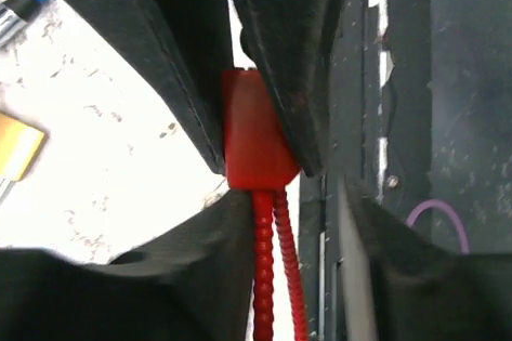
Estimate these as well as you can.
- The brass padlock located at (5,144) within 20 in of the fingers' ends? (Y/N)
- Y.
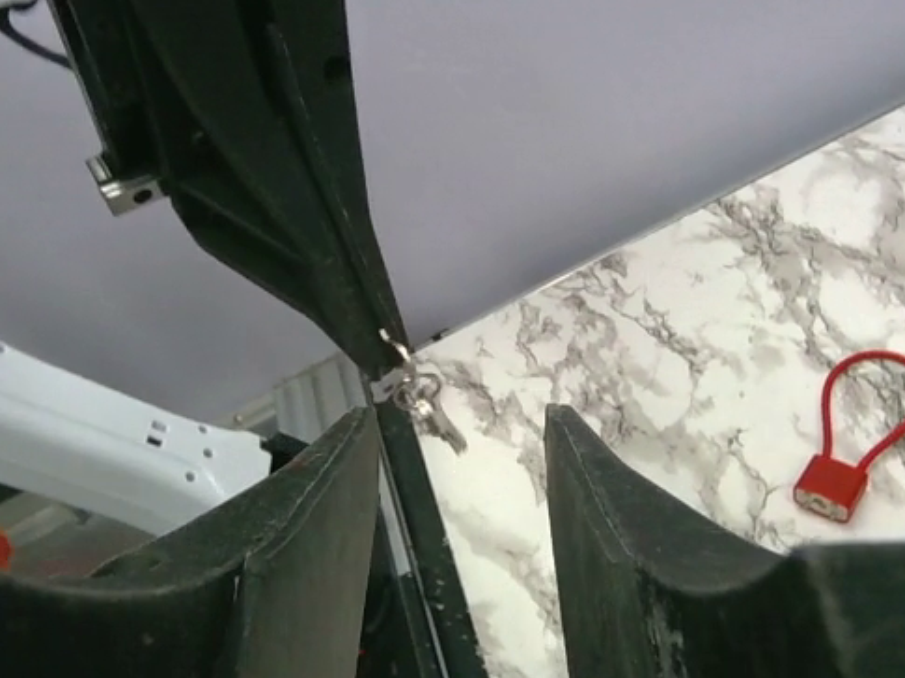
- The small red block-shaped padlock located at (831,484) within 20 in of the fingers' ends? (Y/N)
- Y.
